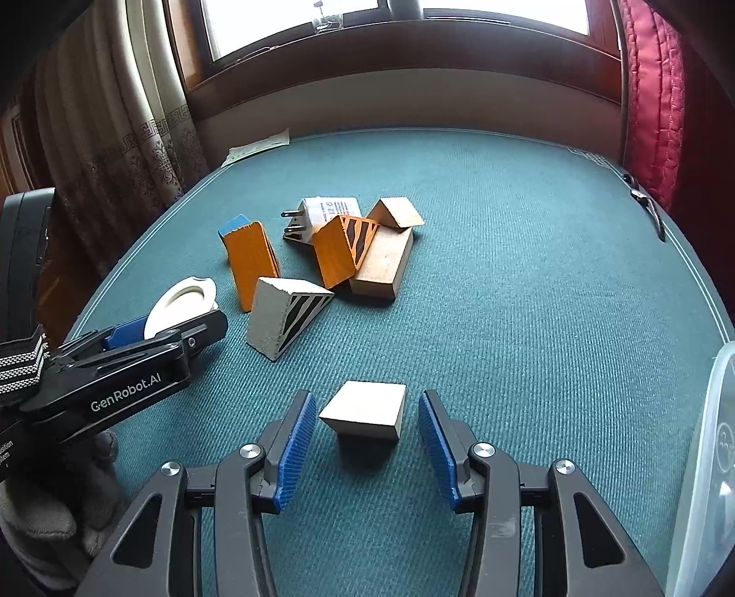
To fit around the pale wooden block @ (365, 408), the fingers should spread 1.2 inches.
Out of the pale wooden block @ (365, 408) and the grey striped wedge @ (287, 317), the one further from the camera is the grey striped wedge.
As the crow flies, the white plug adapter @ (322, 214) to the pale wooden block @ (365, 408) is 5.4 inches.
